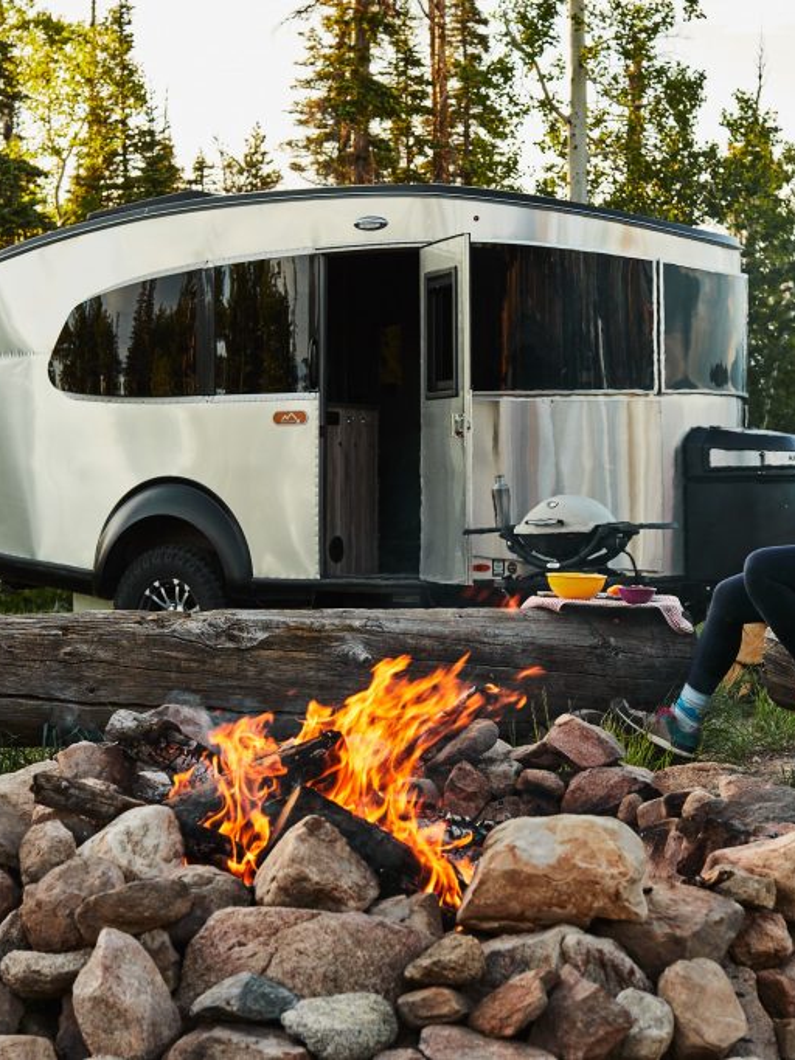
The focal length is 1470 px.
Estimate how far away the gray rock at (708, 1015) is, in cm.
320.3
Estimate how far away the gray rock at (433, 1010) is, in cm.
312.9
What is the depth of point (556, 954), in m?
3.250
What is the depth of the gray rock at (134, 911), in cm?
332.0
